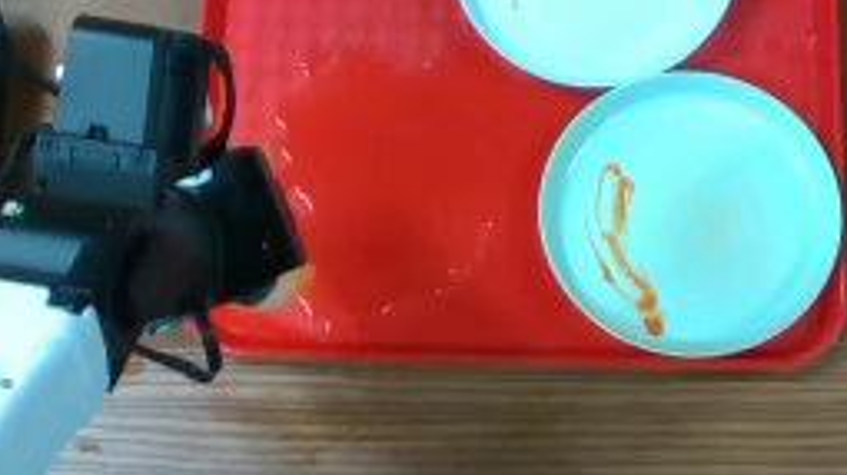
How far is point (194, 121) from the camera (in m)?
0.65
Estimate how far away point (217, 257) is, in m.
0.70
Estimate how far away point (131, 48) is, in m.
0.61
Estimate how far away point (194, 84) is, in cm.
64.3
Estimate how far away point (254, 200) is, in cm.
73.3
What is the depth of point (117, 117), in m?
0.61
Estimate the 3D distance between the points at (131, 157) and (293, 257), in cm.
13.4
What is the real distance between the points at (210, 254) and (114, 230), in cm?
13.1
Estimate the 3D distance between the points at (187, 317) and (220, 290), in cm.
2.8
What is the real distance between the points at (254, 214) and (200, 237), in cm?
5.6
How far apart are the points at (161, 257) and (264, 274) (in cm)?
14.3
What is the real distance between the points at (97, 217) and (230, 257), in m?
0.15
